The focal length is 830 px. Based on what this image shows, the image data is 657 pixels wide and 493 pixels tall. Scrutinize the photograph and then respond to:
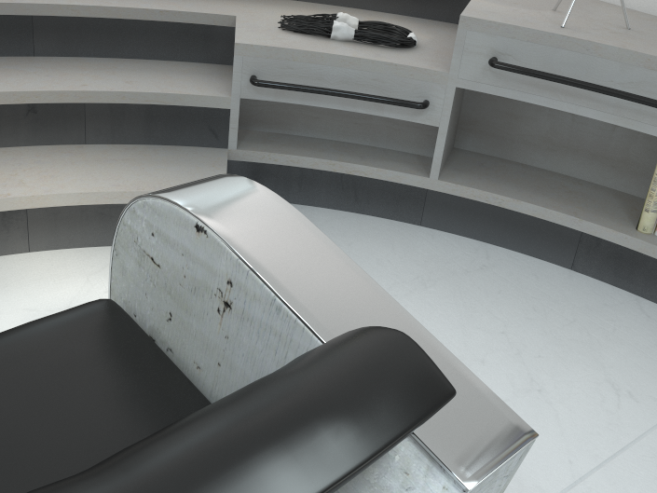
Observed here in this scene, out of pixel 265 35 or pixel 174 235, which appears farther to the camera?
pixel 265 35

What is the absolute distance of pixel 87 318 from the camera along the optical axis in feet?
4.23

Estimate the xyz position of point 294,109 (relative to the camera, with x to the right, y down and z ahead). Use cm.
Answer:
(-11, -47, 280)

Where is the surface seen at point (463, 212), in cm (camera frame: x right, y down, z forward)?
(44, -11, 266)

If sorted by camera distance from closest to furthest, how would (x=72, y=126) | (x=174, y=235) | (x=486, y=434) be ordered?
(x=486, y=434)
(x=174, y=235)
(x=72, y=126)

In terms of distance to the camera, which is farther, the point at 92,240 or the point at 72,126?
the point at 72,126

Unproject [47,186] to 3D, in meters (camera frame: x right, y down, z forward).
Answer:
(-0.77, -0.16, 2.27)

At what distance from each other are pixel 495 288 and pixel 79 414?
60.2 inches

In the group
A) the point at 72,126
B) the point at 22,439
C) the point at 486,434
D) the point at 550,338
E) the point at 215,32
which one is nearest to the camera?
the point at 486,434

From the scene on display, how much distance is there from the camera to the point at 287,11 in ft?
9.68

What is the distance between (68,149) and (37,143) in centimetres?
9

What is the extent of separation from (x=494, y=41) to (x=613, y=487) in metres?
1.30

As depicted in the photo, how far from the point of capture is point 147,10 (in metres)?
2.75

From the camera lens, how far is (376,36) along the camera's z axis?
2.66 meters

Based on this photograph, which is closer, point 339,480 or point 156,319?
point 339,480

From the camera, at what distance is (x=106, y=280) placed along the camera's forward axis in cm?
221

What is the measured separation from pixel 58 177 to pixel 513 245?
1402 mm

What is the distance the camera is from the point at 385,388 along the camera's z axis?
798 millimetres

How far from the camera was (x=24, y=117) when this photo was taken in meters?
2.46

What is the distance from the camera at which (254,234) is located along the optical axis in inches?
45.5

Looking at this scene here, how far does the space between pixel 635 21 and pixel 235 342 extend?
2.01m

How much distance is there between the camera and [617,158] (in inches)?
107

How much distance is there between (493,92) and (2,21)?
1.56 meters
